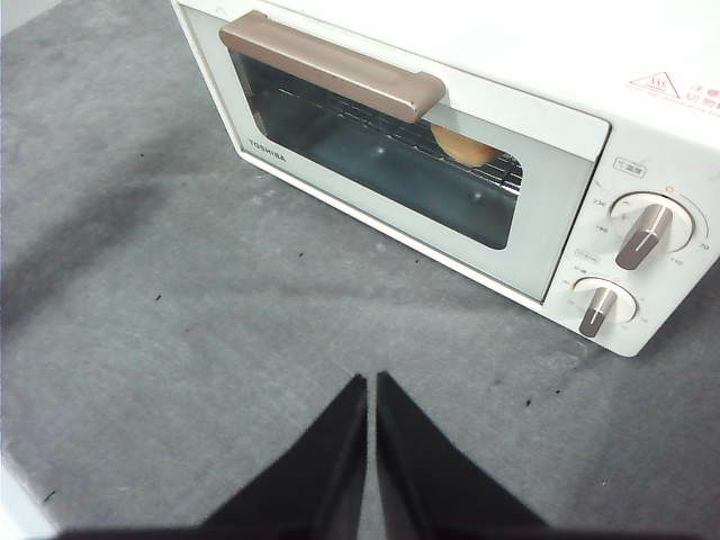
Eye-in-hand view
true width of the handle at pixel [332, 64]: 2.5 centimetres
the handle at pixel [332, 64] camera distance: 26.9 centimetres
